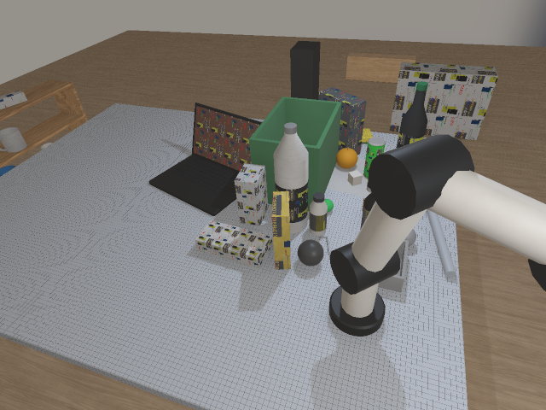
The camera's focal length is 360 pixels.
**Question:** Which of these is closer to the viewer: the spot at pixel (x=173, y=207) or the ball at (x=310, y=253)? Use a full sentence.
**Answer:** Between the spot at pixel (x=173, y=207) and the ball at (x=310, y=253), the lens is nearest to the ball at (x=310, y=253).

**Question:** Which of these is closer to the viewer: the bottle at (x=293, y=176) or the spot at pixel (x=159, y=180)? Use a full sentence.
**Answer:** Between the bottle at (x=293, y=176) and the spot at pixel (x=159, y=180), the lens is nearest to the bottle at (x=293, y=176).

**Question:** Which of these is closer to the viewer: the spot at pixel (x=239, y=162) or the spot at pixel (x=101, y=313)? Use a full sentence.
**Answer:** Between the spot at pixel (x=239, y=162) and the spot at pixel (x=101, y=313), the lens is nearest to the spot at pixel (x=101, y=313).

